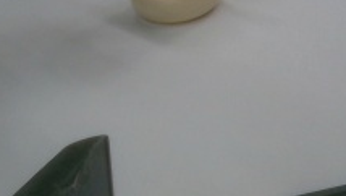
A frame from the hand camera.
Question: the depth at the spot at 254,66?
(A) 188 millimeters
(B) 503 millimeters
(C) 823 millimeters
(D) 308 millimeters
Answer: D

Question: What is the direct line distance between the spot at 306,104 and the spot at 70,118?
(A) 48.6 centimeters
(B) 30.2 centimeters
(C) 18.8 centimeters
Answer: C

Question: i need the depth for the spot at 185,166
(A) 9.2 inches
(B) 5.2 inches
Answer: A

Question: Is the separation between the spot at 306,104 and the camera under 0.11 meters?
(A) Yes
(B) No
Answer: B

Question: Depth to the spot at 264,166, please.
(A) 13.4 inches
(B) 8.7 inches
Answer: B

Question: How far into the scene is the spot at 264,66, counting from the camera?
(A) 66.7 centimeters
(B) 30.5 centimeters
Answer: B

